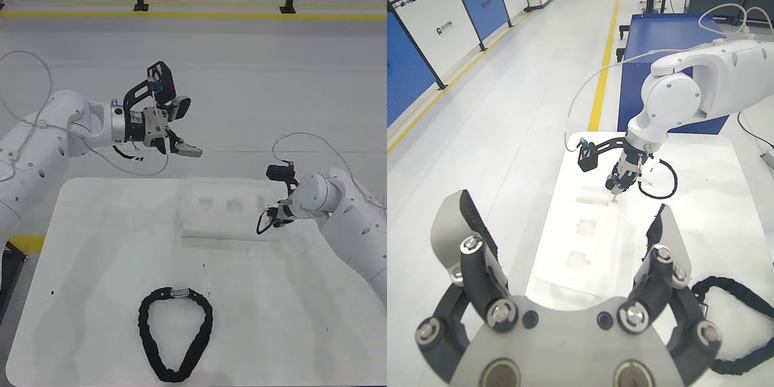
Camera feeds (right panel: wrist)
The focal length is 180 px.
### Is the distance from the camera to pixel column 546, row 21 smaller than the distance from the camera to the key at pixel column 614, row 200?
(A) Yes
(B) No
B

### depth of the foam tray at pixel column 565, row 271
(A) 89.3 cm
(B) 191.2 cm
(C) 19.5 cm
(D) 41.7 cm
D

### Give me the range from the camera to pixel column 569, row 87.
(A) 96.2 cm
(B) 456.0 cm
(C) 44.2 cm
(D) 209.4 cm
D

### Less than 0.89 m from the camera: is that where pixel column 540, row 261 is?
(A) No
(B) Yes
B

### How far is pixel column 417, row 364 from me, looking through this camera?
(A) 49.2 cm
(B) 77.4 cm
B

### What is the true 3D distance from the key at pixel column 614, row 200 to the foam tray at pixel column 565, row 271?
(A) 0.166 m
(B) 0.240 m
B

